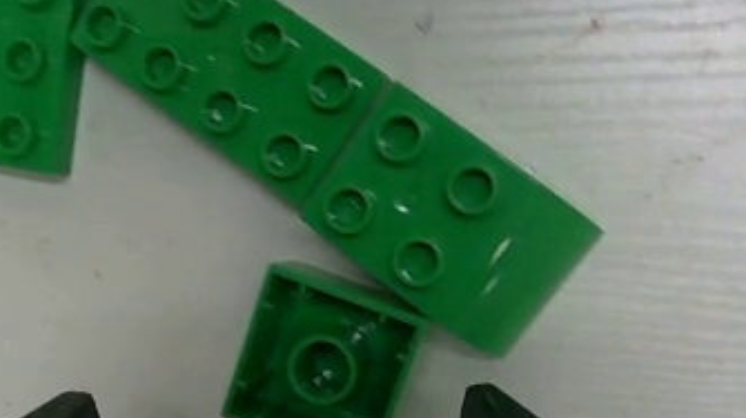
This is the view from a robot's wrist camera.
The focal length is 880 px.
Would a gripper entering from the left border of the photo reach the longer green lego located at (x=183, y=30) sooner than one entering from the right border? yes
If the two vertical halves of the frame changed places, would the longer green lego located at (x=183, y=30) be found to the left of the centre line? no
